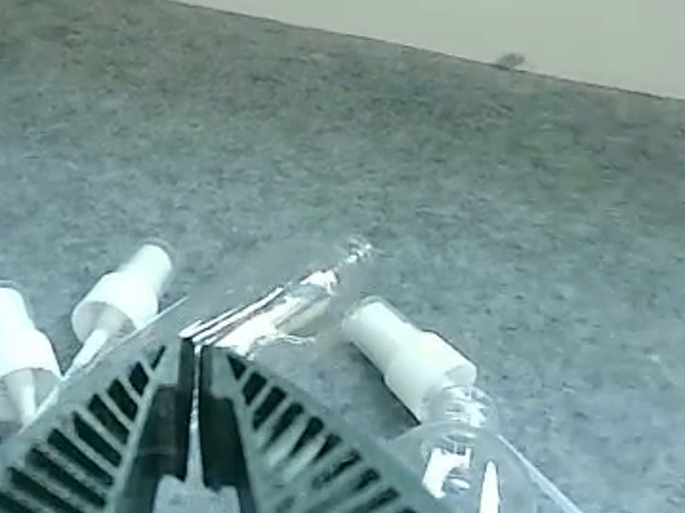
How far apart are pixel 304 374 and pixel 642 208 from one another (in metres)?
0.177

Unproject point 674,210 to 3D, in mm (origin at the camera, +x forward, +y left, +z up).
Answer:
(374, -138, 20)

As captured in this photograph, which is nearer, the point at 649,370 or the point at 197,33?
the point at 649,370

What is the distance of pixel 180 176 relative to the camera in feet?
1.137

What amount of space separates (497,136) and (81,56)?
0.205m

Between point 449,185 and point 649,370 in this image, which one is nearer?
point 649,370

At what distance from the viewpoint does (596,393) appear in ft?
0.949

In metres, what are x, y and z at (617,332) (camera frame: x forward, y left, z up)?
(0.313, -0.095, -0.026)

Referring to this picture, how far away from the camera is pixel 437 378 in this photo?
0.260m

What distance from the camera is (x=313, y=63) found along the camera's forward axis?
17.00 inches

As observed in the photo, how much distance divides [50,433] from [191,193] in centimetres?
24.4

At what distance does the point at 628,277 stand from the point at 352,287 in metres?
0.107

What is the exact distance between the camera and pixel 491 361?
29.3cm

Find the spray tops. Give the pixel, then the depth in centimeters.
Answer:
[8,351], 24.0 centimeters

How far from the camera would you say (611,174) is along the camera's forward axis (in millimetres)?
389

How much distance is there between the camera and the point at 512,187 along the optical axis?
372 millimetres

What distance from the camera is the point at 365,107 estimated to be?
1.335ft

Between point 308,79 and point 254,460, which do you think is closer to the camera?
point 254,460
